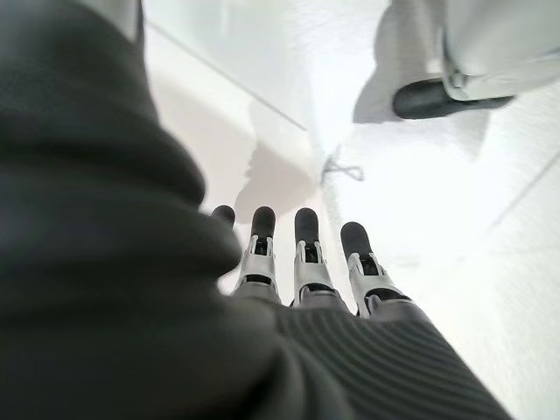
In camera coordinates, the spot at (517, 222) has a depth of 41 centimetres.
Relative to the camera, the spot at (427, 43) sits at a depth of 43 centimetres.
The distance of the spot at (517, 222) from the spot at (355, 115) is about 32 centimetres.
From the viewpoint of this photo, the spot at (419, 72) is 44 centimetres away.
